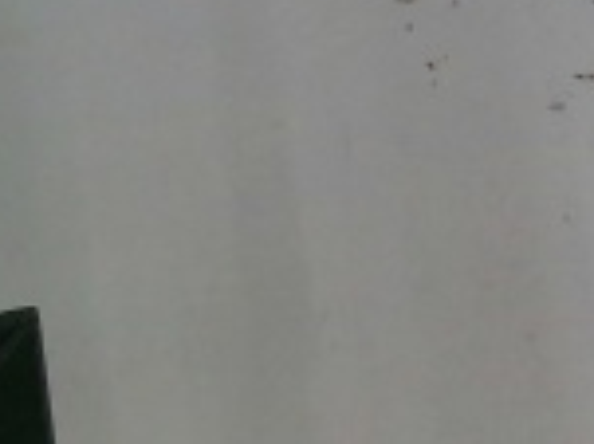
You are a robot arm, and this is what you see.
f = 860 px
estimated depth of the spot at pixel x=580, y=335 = 24.9 cm.
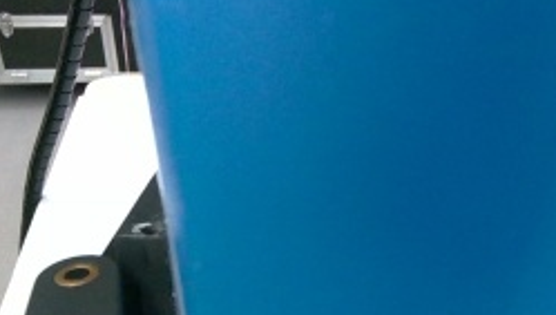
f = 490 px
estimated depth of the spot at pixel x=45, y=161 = 32.2 cm.
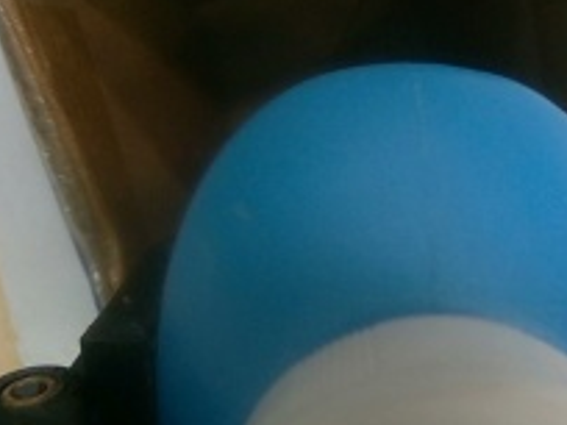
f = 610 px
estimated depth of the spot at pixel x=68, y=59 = 11.6 cm.
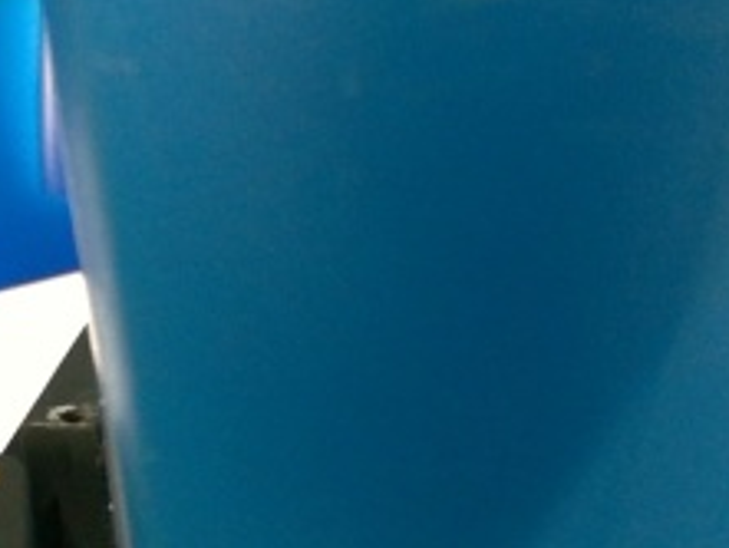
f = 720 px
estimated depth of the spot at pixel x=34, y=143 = 32.7 cm.
